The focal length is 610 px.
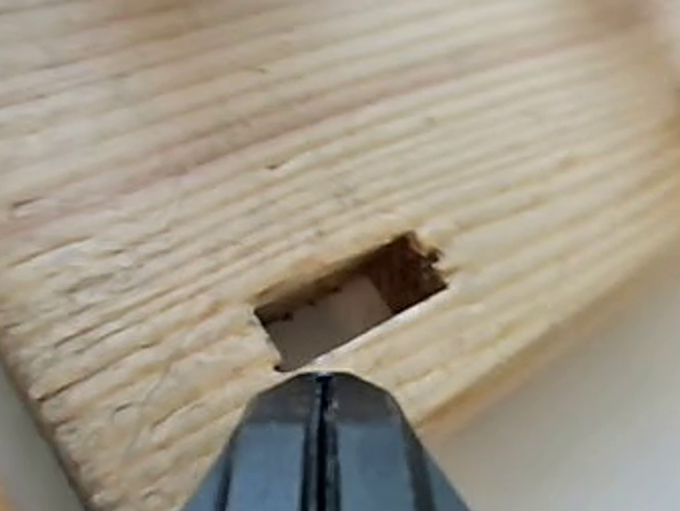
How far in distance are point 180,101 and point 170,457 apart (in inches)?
2.63

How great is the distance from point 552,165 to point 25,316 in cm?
10.7

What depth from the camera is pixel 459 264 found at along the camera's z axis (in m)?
0.12

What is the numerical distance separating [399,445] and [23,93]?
89 millimetres

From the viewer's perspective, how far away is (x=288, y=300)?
0.11 metres

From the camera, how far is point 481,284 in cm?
11.7

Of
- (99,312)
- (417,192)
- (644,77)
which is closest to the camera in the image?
(99,312)

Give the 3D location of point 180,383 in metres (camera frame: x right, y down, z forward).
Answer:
(-0.025, 0.020, 0.093)

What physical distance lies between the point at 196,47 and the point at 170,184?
32 millimetres

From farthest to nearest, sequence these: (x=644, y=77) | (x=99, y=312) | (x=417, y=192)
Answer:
1. (x=644, y=77)
2. (x=417, y=192)
3. (x=99, y=312)

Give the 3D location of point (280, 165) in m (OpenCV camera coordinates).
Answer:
(-0.011, -0.016, 0.119)

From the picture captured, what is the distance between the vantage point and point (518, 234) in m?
0.12

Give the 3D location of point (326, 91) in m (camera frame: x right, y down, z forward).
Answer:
(-0.003, -0.032, 0.130)

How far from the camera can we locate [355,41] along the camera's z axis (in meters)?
0.14

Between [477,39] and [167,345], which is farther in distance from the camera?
[477,39]

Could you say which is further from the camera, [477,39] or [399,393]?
[477,39]

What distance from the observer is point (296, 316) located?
4.53 inches

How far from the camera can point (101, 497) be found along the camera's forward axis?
81mm

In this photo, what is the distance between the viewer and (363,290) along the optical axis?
12.2 centimetres

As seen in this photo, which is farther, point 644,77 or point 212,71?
point 644,77

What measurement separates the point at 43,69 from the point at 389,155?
2.53 inches

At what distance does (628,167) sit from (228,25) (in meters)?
0.09

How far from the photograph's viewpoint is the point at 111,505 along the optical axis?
8.1cm
